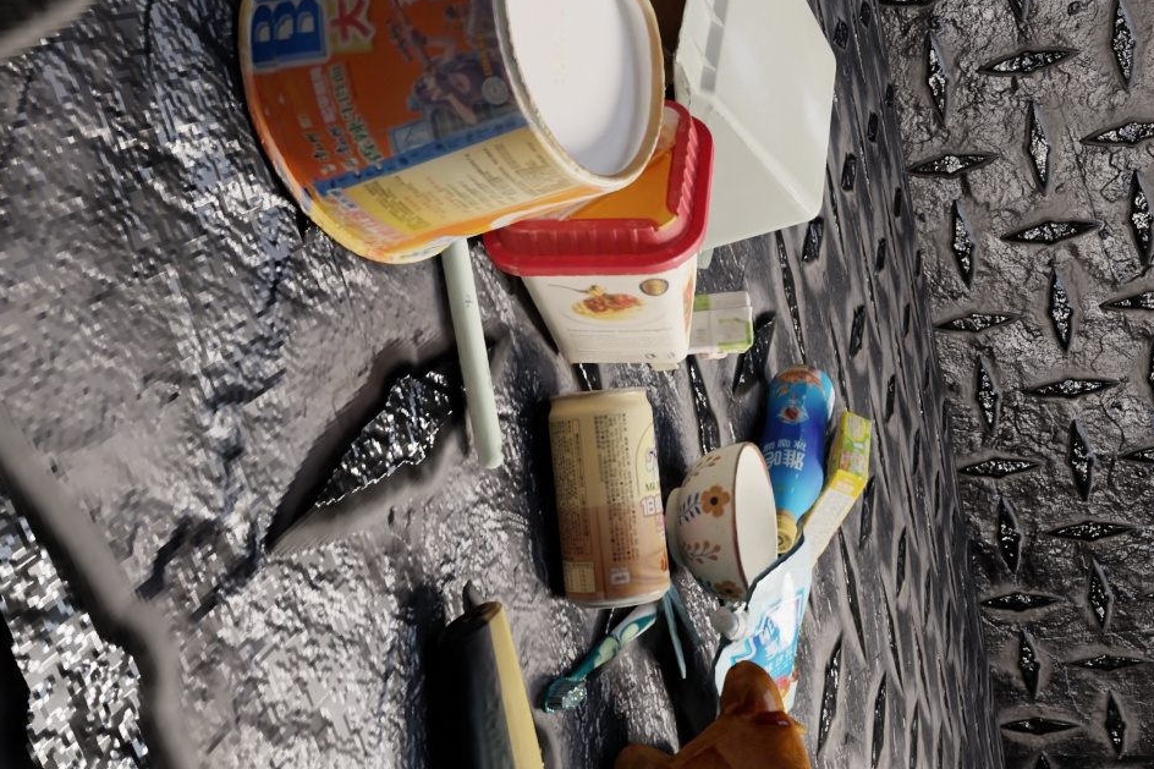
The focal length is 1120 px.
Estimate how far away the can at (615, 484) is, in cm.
62.2
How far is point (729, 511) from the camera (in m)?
0.770
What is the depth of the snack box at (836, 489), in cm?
106.5
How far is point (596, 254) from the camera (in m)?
0.565
